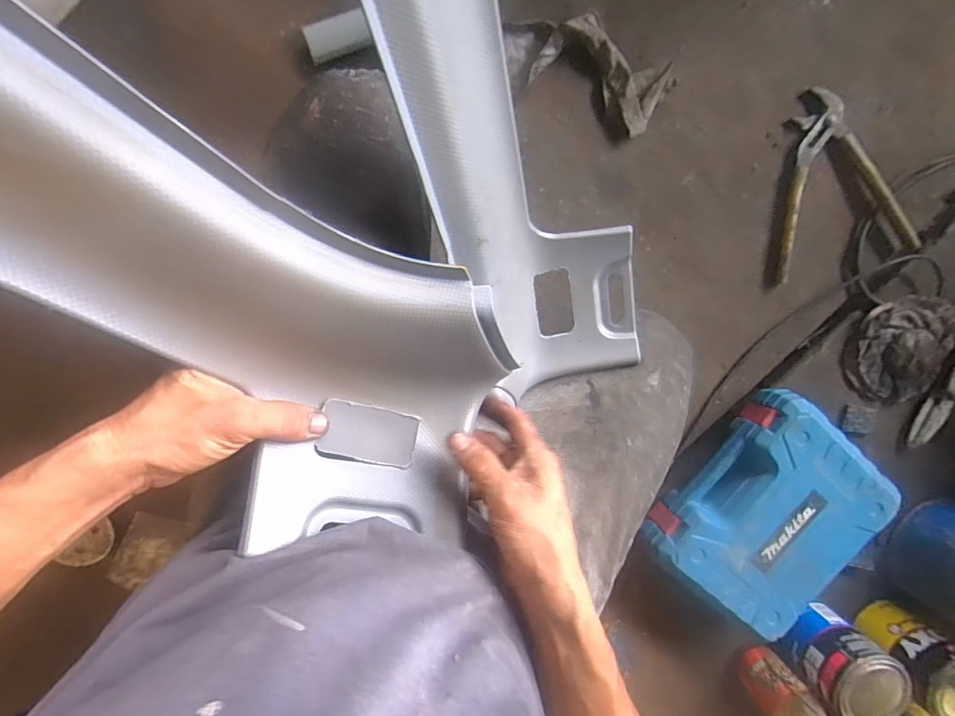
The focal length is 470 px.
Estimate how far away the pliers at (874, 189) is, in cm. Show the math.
Edges: (821, 87), (776, 285)
Physical size parallel to the image plane ≈ 26.6 cm
Apparent size = √((821 - 776)² + (285 - 87)²) = 203 px
Distance = focal length × physical size / apparent size = 470 × 26.6 / 203 = 61.6 cm
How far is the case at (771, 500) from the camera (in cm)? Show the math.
Edges: (846, 435), (700, 591)
Physical size parallel to the image plane ≈ 29.8 cm
Apparent size = √((846 - 700)² + (591 - 435)²) = 214 px
Distance = focal length × physical size / apparent size = 470 × 29.8 / 214 = 65.4 cm
